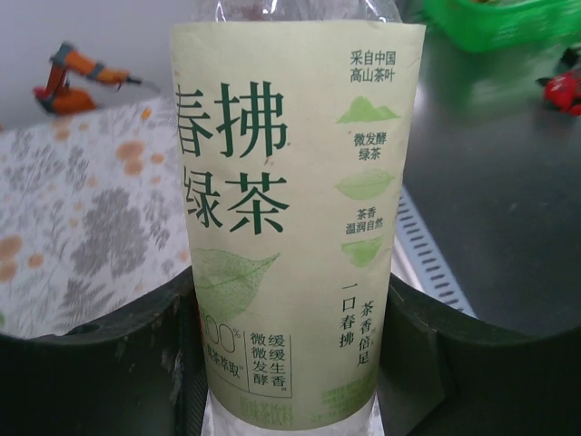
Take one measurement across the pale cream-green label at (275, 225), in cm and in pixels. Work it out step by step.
Physical size ≈ 5.0 cm
Edges: (187, 225), (394, 225)
Size in pixels = 394 - 187 = 207 px
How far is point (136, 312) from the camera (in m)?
0.09
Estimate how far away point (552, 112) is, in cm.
55.8
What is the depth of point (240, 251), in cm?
7.6
